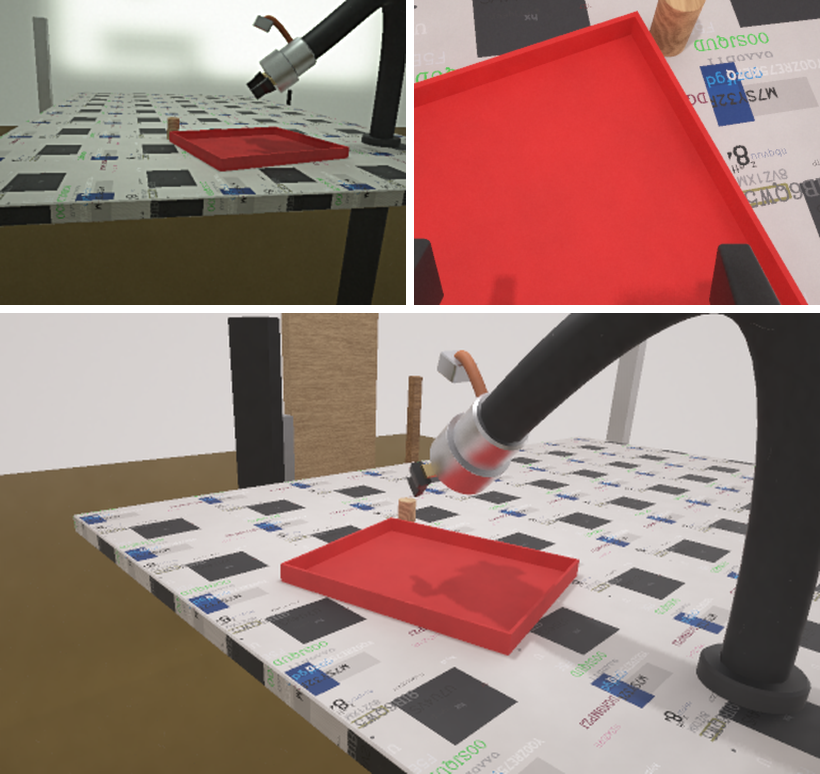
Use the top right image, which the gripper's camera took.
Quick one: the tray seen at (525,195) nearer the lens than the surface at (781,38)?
yep
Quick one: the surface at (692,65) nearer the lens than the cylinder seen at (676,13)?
nope
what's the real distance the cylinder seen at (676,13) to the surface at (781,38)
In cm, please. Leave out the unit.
11.0
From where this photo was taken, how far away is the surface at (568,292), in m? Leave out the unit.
0.235
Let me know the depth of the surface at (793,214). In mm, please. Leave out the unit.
268
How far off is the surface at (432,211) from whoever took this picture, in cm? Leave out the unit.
24.2
